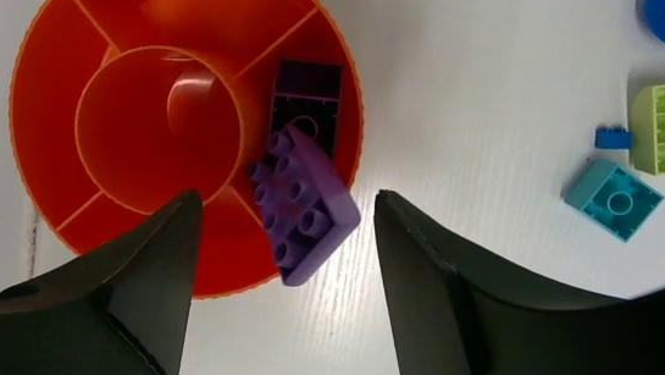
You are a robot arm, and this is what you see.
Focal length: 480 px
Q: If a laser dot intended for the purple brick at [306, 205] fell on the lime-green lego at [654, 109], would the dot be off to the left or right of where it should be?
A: Right.
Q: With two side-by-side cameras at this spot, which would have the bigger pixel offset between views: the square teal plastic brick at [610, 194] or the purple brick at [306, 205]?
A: The purple brick.
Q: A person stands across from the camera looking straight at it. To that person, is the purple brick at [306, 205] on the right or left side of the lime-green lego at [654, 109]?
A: Right.
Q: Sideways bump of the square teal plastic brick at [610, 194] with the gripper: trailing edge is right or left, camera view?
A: Left.
